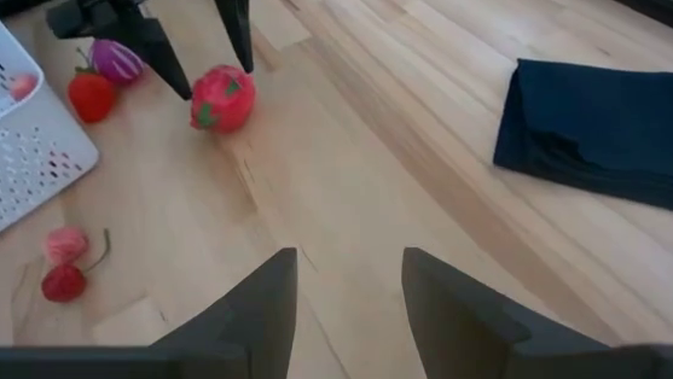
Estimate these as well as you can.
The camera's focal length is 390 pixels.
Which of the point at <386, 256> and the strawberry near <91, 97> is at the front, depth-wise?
Of the strawberry near <91, 97> and the point at <386, 256>, the one nearer the lens is the point at <386, 256>.

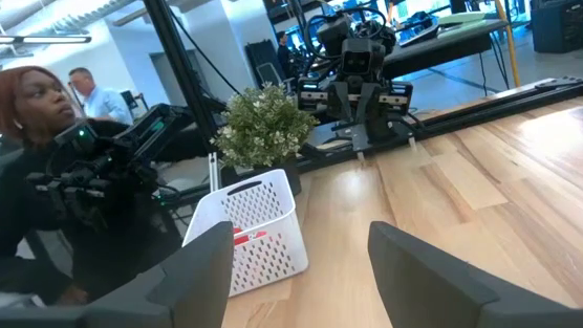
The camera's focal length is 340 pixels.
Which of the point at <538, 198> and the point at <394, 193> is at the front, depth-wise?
Of the point at <394, 193> and the point at <538, 198>, the one nearer the lens is the point at <538, 198>.

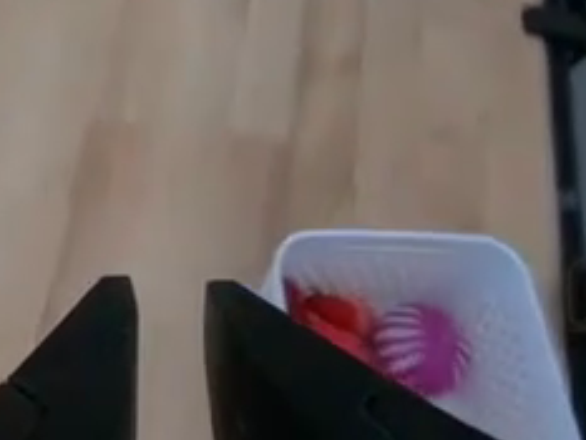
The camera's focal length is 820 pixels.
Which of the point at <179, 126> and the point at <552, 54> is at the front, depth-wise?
Of the point at <552, 54> and the point at <179, 126>, the one nearer the lens is the point at <179, 126>.

